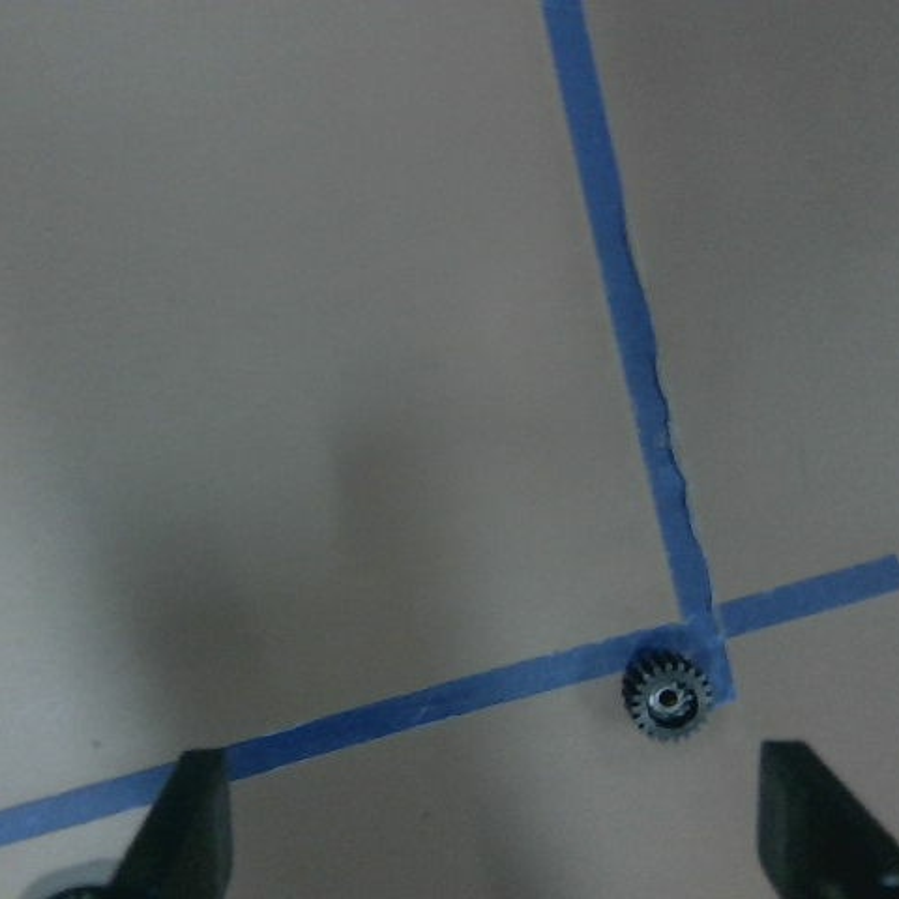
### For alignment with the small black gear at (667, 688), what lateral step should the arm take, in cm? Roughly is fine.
About 5cm right, I think.

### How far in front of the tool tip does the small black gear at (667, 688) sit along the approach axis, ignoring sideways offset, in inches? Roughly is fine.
3in more.

